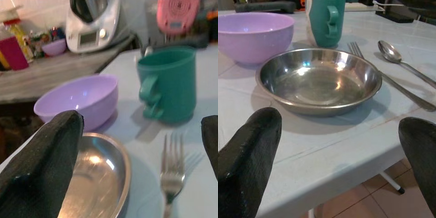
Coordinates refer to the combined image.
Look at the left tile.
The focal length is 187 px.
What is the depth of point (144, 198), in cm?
18.6
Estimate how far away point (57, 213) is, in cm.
7.1
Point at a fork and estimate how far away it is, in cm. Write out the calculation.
Pixel: (171, 177)
Edges: (160, 177), (185, 177)
Size in the image = 185 - 160 = 25 px
Physical size ≈ 2.5 cm
Distance = focal length · physical size / size in the image = 187 · 2.5 / 25 = 18.7 cm
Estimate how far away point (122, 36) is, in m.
0.857
